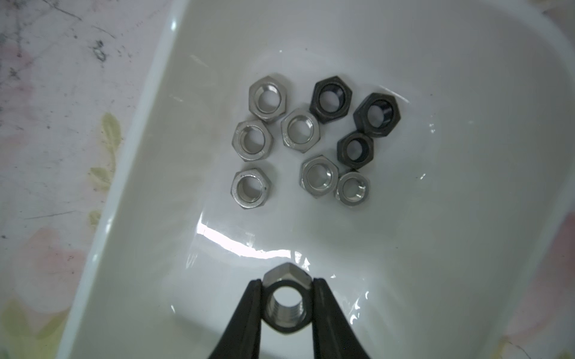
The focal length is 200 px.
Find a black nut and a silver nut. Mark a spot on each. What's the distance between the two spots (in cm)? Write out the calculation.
Black nut: pixel (334, 85), depth ≈ 12.7 cm
Silver nut: pixel (266, 84), depth ≈ 13.2 cm
Gap across the image ≈ 4.3 cm
Depth gap = 13.2 - 12.7 = 0.5 cm
Total distance = √(gap across the image² + depth gap²) = √(4.3² + 0.5²) = 4.3 cm
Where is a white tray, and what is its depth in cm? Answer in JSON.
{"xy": [184, 273], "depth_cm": 15.1}
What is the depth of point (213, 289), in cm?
15.1
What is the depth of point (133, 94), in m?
0.141
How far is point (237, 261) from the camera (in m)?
0.149
